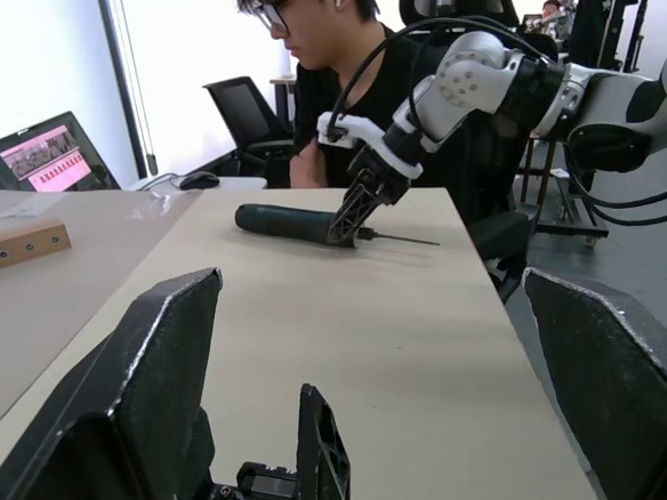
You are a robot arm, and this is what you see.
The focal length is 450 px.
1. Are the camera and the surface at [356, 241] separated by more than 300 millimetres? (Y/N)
Y
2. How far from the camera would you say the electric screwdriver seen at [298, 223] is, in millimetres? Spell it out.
Five hundred fifty-five millimetres
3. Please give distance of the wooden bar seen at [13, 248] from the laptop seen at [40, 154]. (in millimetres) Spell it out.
Five hundred thirty-seven millimetres
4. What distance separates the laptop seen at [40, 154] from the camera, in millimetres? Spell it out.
Nine hundred fifty-three millimetres
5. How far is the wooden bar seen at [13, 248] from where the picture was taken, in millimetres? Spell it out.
Five hundred eighteen millimetres
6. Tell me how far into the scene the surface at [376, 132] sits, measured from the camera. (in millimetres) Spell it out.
Four hundred seventy-five millimetres
